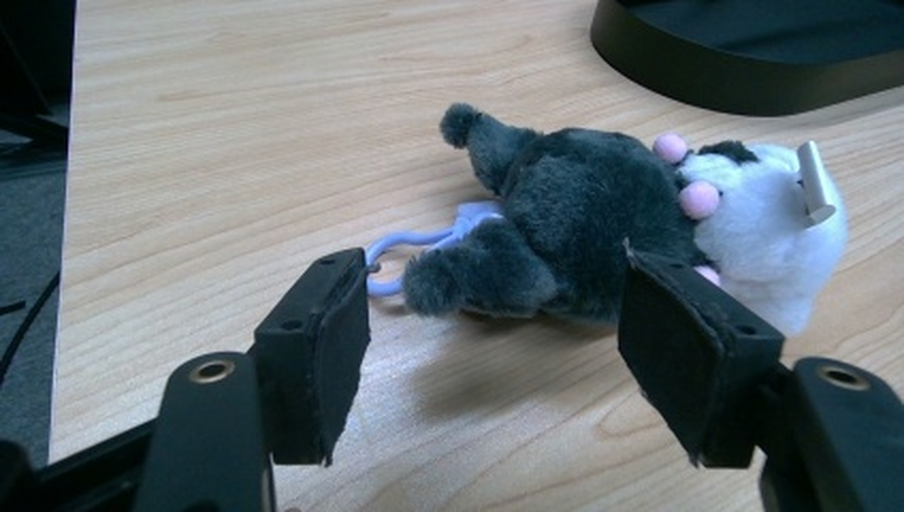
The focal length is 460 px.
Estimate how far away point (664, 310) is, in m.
0.08
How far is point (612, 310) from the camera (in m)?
0.13
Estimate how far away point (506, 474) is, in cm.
12.5
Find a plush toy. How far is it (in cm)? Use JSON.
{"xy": [762, 197], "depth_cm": 12.6}
